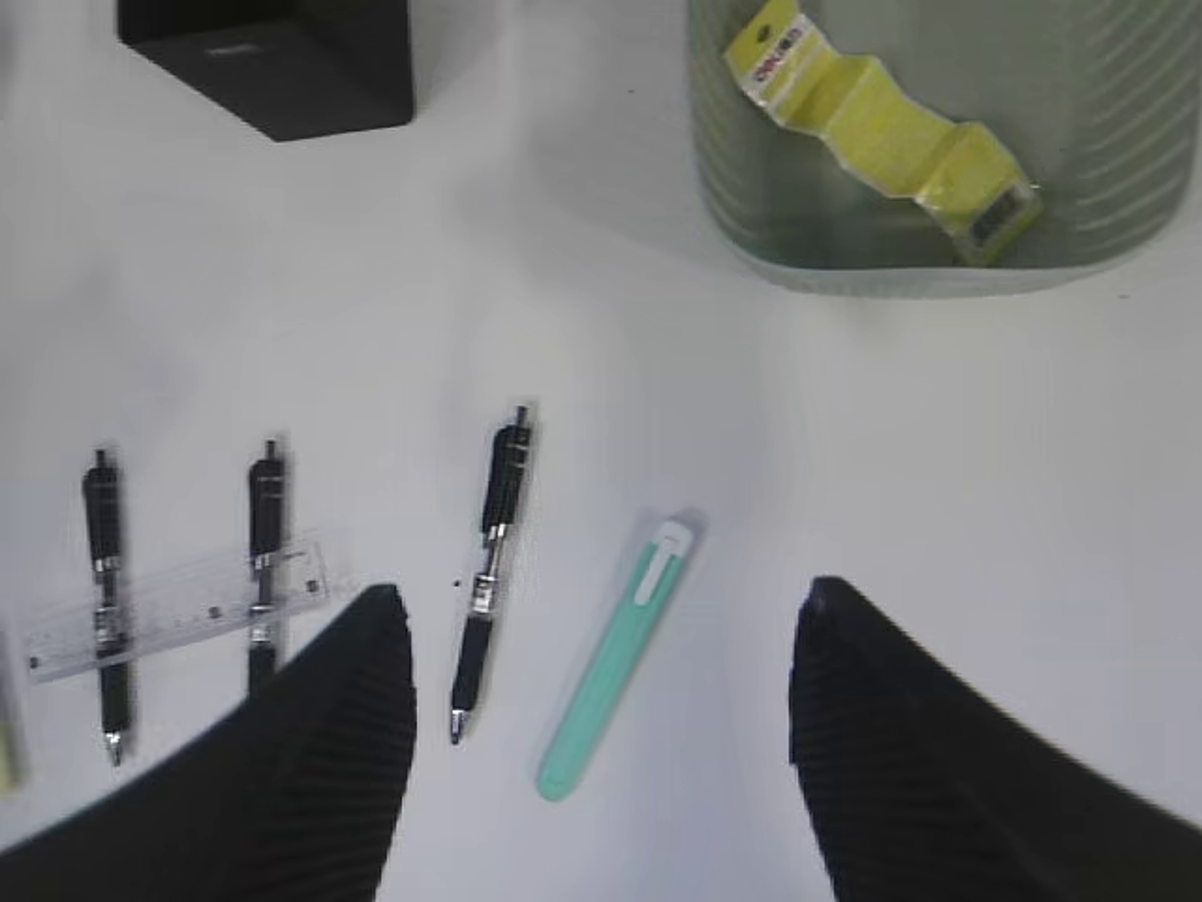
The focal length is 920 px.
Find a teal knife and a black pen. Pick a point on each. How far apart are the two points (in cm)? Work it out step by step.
Teal knife: at (662, 562), depth ≈ 37.5 cm
Black pen: at (511, 442), depth ≈ 39.5 cm
Offset in the image plane ≈ 8.0 cm
Depth offset = 39.5 - 37.5 = 2.0 cm
Distance = √(offset in the image plane² + depth offset²) = √(8.0² + 2.0²) = 8.2 cm
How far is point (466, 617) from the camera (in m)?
0.404
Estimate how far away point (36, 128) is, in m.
0.472
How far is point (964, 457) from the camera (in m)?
0.364
